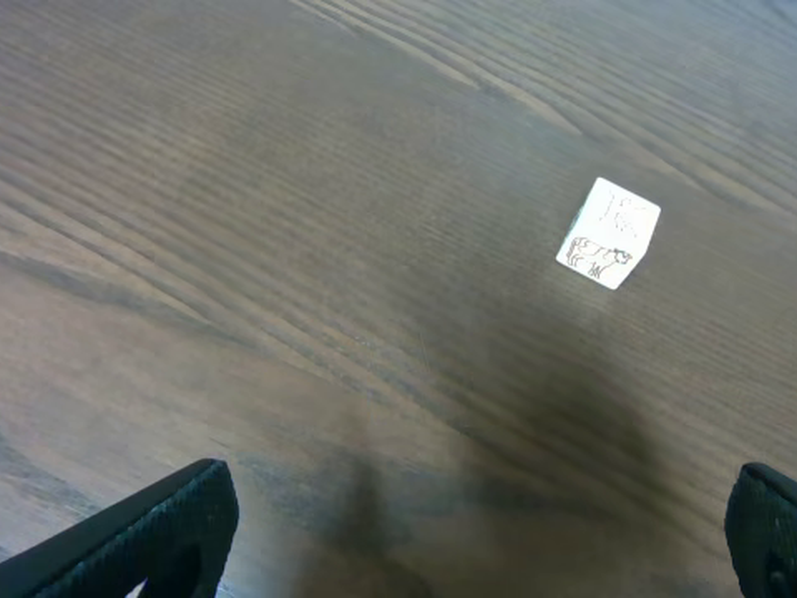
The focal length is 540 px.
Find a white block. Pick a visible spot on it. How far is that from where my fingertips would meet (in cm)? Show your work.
Where the fingertips would meet: at (472, 490), depth: about 9.5 cm
White block: at (608, 240), depth: about 21.7 cm
Forward = object depth - fingertip depth = 21.7 - 9.5 = 12.2 cm
Right of the fingertips: about 5.4 cm
Down from the fingertips: about -5.8 cm
Straight-line distance = sqrt(forward^2 + right^2 + down^2) = sqrt(12.2^2 + 5.4^2 + (-5.8)^2) = 14.5 cm
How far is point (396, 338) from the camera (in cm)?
20.6
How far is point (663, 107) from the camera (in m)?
0.318
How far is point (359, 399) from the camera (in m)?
0.191
